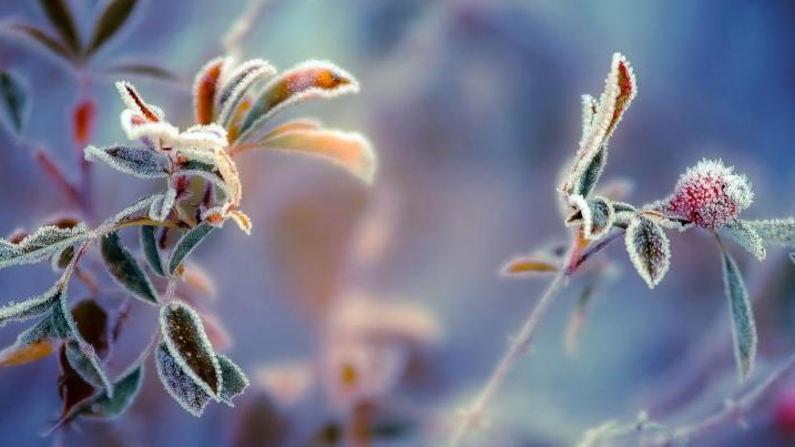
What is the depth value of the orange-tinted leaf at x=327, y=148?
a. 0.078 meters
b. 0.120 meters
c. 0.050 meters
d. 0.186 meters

d

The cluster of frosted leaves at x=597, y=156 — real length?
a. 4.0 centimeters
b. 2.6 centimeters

b

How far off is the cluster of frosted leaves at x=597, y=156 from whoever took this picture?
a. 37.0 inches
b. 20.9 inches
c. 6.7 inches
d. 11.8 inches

c

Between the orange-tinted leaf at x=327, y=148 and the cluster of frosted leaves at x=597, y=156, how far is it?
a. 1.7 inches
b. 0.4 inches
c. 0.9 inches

a

